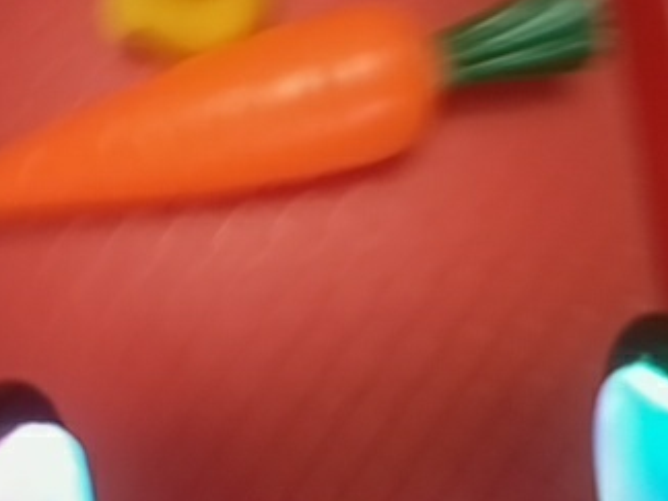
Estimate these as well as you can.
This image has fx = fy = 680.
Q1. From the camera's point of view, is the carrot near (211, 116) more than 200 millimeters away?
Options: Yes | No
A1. No

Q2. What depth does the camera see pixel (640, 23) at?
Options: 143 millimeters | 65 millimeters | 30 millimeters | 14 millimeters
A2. 143 millimeters

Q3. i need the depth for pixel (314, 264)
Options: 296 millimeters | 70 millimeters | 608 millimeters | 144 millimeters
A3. 144 millimeters

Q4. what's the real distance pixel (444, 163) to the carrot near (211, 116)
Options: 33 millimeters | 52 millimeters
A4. 52 millimeters

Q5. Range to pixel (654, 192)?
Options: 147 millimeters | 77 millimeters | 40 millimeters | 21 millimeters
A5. 147 millimeters

